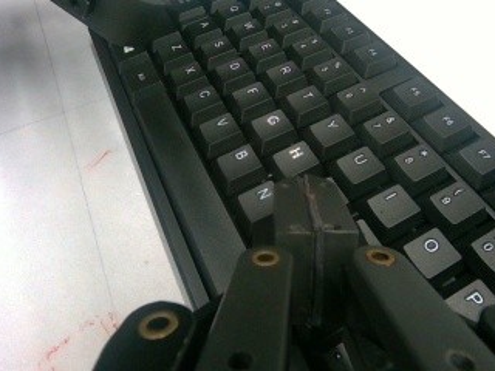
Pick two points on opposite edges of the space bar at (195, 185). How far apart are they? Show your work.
Actual span ≈ 1.5 cm
Edges: (171, 196), (209, 180)
Span in pixels = √((209 − 171)² + (196 − 180)²) = 41 px
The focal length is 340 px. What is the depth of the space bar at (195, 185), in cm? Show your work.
Distance from the camera = focal length × actual span ÷ span in pixels = 340 × 1.5 ÷ 41 = 12.4 cm
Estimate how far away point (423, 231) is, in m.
0.110
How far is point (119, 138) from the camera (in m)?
0.161
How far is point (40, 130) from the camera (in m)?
0.165
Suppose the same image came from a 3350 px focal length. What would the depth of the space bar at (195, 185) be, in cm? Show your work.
Distance from the camera = focal length × actual span ÷ span in pixels = 3350 × 1.5 ÷ 41 = 122.6 cm
